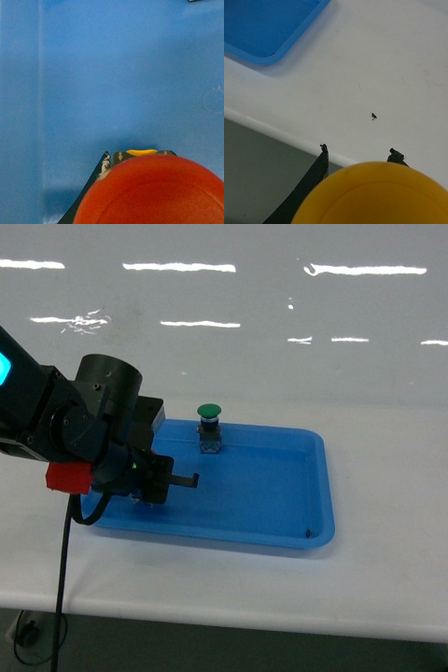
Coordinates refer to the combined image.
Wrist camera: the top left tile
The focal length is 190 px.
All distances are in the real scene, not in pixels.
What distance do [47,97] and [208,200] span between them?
0.107m

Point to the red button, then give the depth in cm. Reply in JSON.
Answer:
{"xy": [162, 191], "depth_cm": 6.5}

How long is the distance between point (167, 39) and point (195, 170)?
9.4 cm

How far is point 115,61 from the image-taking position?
124 mm

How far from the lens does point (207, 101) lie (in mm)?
114

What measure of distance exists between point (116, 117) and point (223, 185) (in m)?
0.067

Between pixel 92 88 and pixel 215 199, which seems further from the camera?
pixel 92 88

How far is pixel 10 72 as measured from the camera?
4.32 inches

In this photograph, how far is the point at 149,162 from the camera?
6.6 centimetres

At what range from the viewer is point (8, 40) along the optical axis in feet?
0.372

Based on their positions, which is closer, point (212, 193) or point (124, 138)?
point (212, 193)

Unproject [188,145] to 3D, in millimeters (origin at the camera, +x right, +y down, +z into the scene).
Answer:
(44, 19, 105)

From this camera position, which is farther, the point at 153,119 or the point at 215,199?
the point at 153,119

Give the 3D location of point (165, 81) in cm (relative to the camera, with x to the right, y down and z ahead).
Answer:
(3.4, -2.0, 11.8)

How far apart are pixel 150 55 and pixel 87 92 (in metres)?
0.048

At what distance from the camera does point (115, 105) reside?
11.6 cm

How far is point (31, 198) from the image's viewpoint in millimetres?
105

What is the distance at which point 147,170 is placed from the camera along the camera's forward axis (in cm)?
6.4
